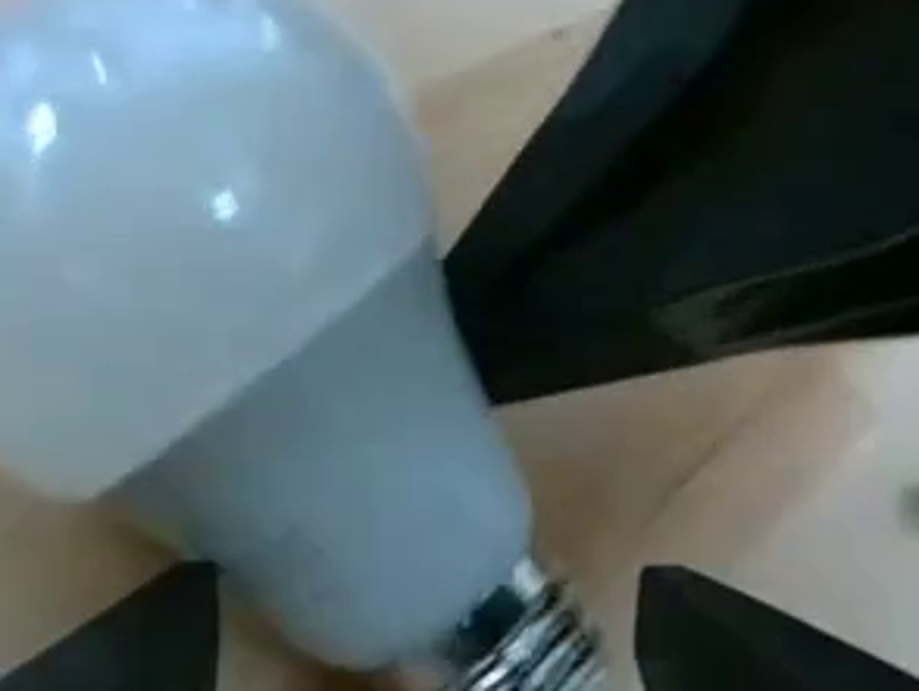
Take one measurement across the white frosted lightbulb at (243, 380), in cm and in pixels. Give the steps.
Actual span ≈ 4.7 cm
Edges: (4, 467), (448, 306)
Span in pixels = √((448 − 4)² + (467 − 306)²) = 472 px
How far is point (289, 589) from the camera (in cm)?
10.6
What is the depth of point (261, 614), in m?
0.11
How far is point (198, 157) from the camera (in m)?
0.09
